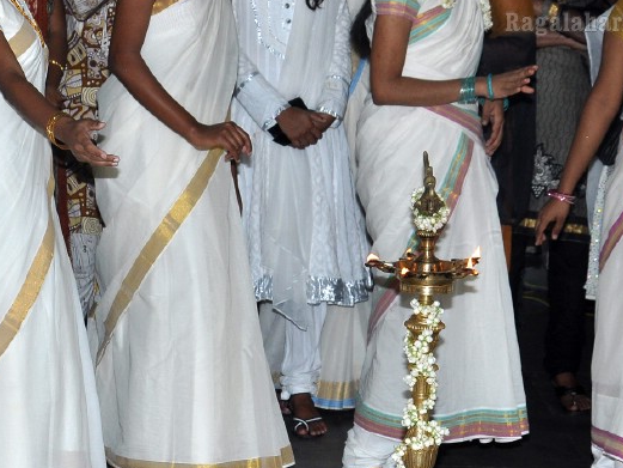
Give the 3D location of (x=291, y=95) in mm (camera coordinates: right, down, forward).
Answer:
(-64, -439, 4598)

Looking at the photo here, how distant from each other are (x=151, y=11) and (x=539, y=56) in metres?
1.76

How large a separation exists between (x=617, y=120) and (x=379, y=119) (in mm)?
1062

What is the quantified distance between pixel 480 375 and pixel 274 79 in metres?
1.17

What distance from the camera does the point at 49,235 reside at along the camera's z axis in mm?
3548

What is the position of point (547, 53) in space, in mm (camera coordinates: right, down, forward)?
(799, -616, 5029)

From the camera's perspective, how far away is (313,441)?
4.59 meters

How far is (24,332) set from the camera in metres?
3.48

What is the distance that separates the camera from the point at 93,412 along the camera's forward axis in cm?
367

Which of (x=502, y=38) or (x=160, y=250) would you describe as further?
(x=502, y=38)

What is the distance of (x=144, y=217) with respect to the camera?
12.4 feet

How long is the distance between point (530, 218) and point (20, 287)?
90.3 inches

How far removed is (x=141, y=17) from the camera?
12.2 feet

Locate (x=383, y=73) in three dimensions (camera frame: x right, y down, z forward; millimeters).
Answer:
(192, -430, 3923)

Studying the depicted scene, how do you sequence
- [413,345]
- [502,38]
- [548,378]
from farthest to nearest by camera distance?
[548,378] → [502,38] → [413,345]

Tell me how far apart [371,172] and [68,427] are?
43.9 inches

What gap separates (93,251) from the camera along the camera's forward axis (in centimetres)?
504

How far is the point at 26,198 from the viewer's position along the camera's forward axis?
3.50 metres

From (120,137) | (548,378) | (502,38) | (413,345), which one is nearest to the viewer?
(413,345)

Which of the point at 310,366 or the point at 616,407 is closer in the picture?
the point at 616,407

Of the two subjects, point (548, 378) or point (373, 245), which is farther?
point (548, 378)

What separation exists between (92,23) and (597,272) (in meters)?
1.82

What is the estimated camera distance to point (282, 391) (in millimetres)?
4804
